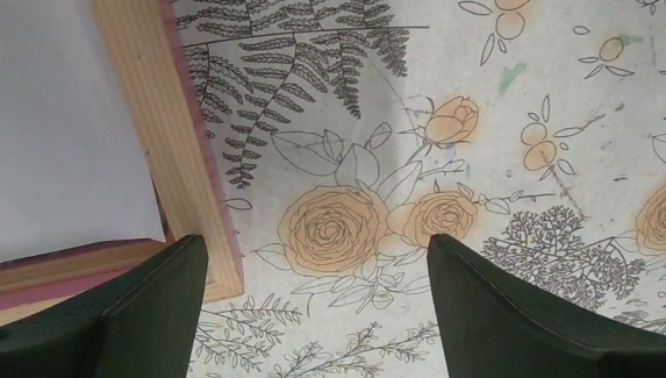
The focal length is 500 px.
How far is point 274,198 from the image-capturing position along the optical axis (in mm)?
171

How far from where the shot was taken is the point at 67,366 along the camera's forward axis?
0.07 m

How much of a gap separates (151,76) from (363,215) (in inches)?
3.50

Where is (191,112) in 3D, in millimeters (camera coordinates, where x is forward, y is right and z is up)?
(133, -38, 21)

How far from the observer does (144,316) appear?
9.6 cm

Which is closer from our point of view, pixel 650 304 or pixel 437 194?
pixel 437 194

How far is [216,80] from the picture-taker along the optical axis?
14.8 centimetres

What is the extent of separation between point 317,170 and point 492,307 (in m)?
0.09

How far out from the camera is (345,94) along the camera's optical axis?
0.16m

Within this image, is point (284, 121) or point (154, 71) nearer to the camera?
point (154, 71)

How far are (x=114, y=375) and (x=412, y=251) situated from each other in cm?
13.0

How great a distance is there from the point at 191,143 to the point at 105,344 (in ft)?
0.22

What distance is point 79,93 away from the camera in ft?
0.47

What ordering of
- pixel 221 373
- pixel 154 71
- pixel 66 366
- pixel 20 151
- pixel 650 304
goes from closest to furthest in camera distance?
pixel 66 366 < pixel 154 71 < pixel 20 151 < pixel 221 373 < pixel 650 304

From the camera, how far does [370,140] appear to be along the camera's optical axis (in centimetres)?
16.6

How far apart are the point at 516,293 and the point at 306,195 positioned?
0.09 meters

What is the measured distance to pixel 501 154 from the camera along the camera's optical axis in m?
0.18

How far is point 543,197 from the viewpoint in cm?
19.2

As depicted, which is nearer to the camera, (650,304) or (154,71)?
(154,71)

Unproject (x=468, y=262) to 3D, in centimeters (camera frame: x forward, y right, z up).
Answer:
(11.5, 3.1, -1.7)

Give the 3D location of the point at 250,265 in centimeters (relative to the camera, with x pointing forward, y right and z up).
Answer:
(18.4, -3.0, -2.8)

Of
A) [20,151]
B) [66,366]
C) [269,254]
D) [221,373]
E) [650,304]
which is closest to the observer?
[66,366]

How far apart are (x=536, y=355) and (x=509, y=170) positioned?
117 millimetres
